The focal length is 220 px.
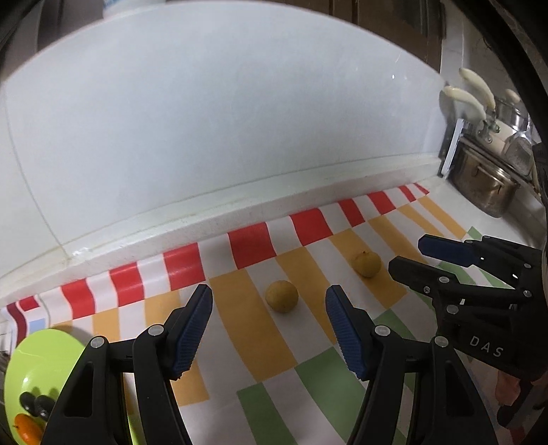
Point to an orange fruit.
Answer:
(28, 430)

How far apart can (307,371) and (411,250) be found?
0.194 metres

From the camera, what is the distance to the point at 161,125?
0.145m

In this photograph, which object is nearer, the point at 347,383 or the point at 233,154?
the point at 347,383

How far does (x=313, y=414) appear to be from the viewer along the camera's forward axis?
0.106 meters

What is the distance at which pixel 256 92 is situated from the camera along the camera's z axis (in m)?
0.167

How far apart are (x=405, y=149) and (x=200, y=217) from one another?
35.9cm

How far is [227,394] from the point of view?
117 mm

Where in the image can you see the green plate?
[42, 356]

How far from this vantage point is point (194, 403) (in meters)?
0.108

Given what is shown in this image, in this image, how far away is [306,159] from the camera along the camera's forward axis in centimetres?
24.0

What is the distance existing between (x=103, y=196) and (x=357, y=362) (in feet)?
0.708

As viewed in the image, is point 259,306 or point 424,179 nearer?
point 259,306

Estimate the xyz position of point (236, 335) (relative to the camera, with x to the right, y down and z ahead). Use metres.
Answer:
(-0.030, 0.092, 0.156)

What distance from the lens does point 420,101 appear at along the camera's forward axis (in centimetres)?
27.1

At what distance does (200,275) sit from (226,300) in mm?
39

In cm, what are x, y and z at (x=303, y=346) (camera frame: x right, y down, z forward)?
(2.4, 9.8, 15.0)

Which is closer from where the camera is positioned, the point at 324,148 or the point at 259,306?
the point at 259,306

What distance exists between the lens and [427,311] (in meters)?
0.166
